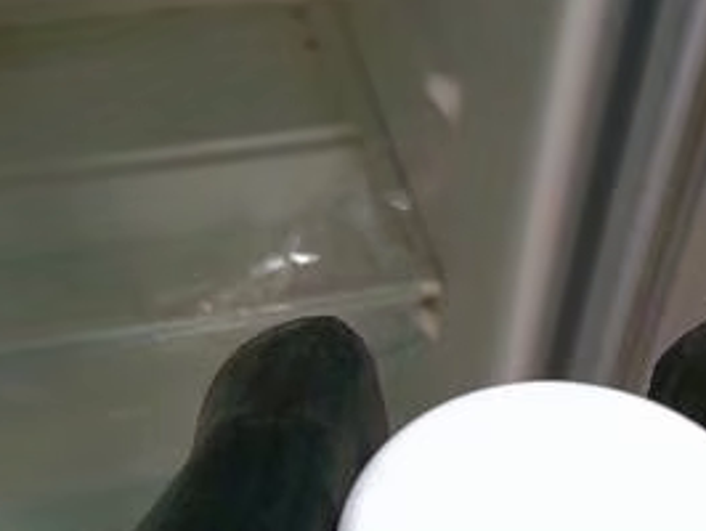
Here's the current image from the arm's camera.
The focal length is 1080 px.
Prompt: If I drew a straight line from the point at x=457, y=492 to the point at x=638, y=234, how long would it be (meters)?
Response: 0.269 meters

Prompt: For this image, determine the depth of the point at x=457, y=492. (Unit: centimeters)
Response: 6.7 centimeters

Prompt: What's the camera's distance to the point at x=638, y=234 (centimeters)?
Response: 32.2 centimeters

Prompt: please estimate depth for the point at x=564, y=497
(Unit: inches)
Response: 2.6 inches

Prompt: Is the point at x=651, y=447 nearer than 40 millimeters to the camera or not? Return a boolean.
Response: false

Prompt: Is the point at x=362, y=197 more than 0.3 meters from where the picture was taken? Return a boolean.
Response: true

